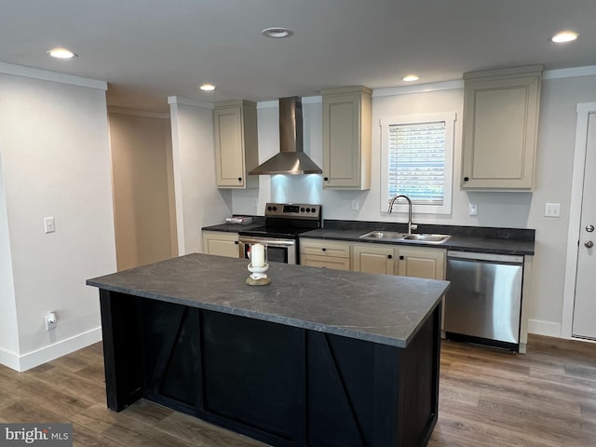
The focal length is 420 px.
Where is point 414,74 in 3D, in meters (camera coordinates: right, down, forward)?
(0.99, -1.27, 3.56)

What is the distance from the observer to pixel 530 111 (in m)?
3.36

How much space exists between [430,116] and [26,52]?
332 cm

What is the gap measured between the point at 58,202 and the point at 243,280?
1961 mm

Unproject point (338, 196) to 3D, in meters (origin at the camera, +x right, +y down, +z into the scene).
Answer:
(0.45, -0.29, 4.62)

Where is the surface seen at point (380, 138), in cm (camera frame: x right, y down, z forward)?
(85, -88, 431)

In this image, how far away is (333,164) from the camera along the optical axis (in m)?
4.29

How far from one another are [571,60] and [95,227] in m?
4.13

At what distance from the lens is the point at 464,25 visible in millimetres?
2354

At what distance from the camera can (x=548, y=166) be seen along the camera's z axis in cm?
361

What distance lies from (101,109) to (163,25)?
1735 millimetres

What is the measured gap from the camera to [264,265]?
235 centimetres

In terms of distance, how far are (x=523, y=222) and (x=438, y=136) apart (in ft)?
3.62

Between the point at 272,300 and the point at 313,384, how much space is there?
47 centimetres

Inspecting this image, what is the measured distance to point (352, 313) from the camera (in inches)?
74.4

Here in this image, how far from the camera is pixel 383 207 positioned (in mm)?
4379

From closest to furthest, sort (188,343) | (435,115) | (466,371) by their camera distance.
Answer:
1. (188,343)
2. (466,371)
3. (435,115)

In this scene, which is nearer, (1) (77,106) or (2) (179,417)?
(2) (179,417)

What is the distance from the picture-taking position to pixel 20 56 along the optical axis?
9.39 ft

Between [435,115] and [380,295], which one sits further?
[435,115]

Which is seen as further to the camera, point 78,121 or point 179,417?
point 78,121

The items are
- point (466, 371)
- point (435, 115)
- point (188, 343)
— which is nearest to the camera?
point (188, 343)

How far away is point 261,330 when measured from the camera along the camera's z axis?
7.39 ft
